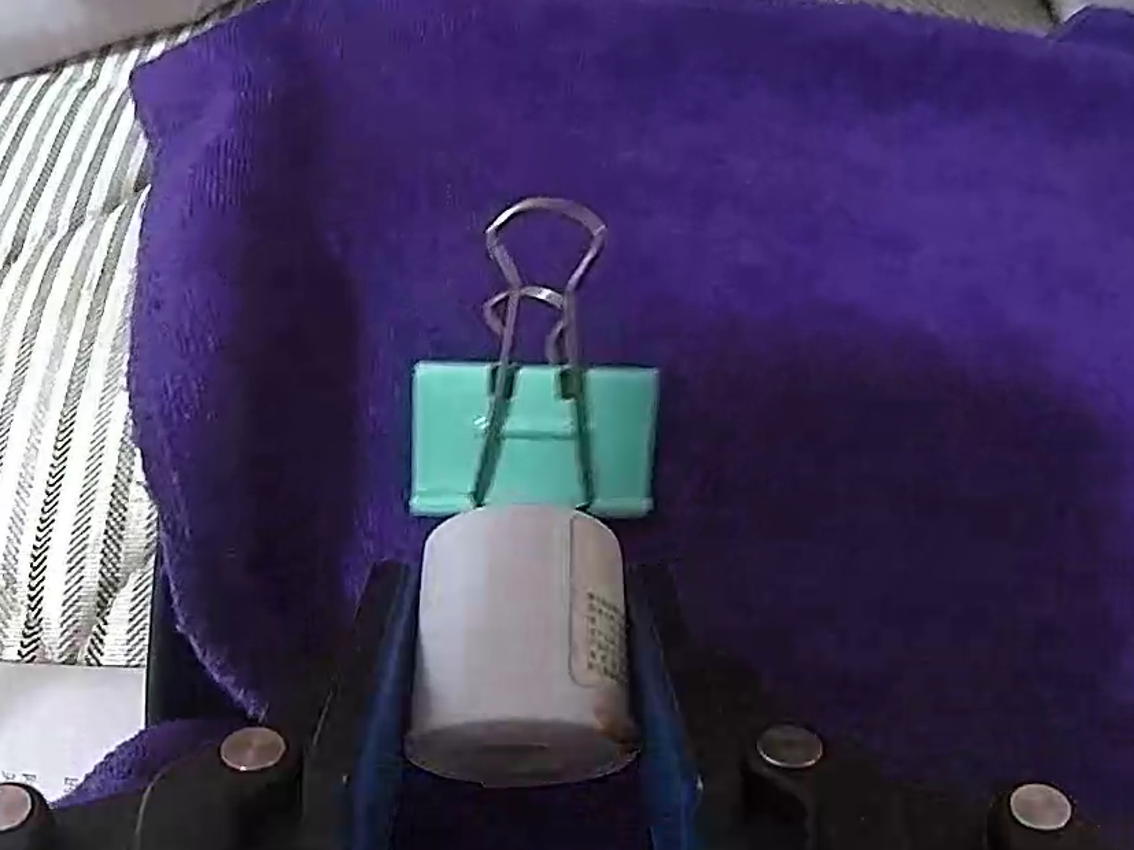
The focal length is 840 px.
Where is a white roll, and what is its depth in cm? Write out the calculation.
Position in the image: (525, 612)
Endpoints: (418, 645), (625, 645)
Size in pixels = 625 - 418 = 207 px
Actual size ≈ 2.6 cm
Distance = focal length · actual size / size in pixels = 840 · 2.6 / 207 = 10.6 cm
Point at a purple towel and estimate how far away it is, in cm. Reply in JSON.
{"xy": [975, 483], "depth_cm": 15.6}
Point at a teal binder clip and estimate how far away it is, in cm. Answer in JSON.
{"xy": [502, 433], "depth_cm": 14.1}
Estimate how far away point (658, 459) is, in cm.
15.5
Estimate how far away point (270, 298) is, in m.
0.149
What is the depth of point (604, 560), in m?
0.110
